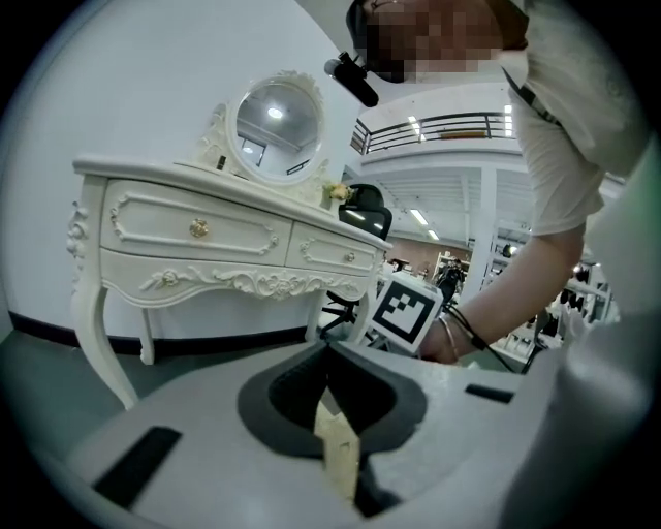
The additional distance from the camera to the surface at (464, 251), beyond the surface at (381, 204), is 4.1 metres.
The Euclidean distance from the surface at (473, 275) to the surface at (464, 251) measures 5.0 metres.
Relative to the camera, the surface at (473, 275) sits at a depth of 1.6 metres.
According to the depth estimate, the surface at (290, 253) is 0.4 metres from the camera.
